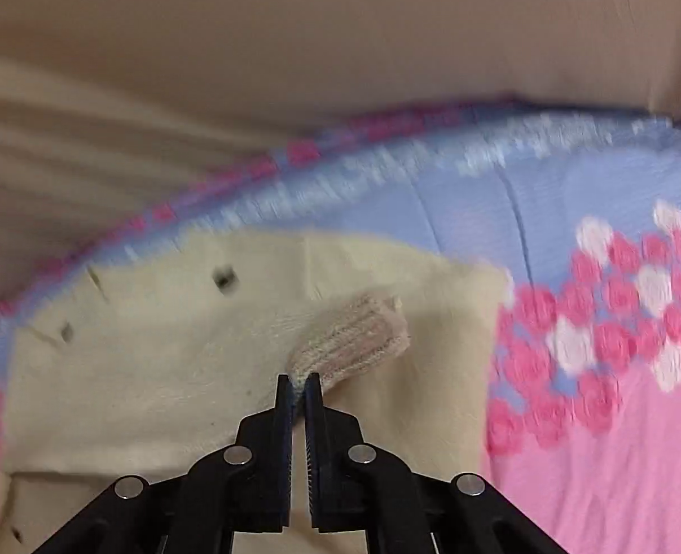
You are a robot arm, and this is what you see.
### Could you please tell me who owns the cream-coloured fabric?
Sorry, I can't tell from the photo.

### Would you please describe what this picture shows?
A black gripper is closed on a piece of cream-coloured fabric lying on a pink and blue cloth with a rose pattern, with a brownish-beige surface behind it.

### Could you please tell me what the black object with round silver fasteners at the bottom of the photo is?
It is a two-fingered robotic gripper.

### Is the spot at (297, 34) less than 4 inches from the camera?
no

